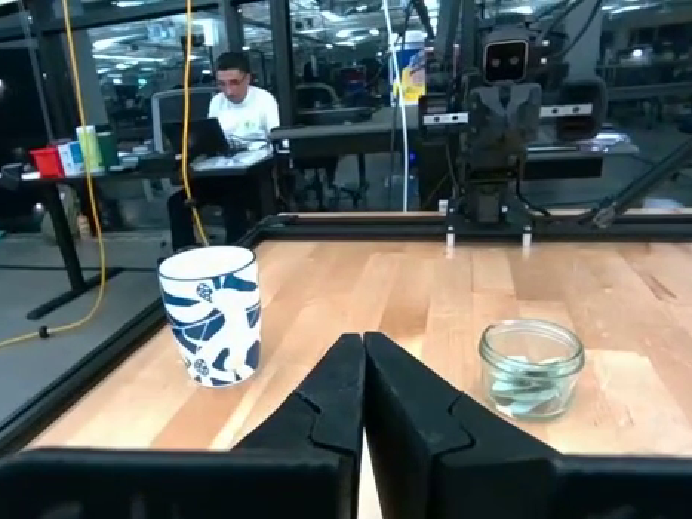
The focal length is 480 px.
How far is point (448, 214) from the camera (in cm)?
76.8
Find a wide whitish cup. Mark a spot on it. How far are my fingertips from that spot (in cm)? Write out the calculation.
Where the fingertips would meet: pixel (352, 356), depth ≈ 11.0 cm
Wide whitish cup: pixel (206, 275), depth ≈ 38.5 cm
Ahead = object depth − fingertip depth = 38.5 − 11.0 = 27.5 cm
Right of the fingertips ≈ -9.2 cm
Down from the fingertips ≈ -1.7 cm
Straight-line distance = √(ahead² + right² + down²) = √(27.5² + (-9.2)² + (-1.7)²) = 29.0 cm
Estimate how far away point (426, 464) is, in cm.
6.3
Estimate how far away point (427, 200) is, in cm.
108.7
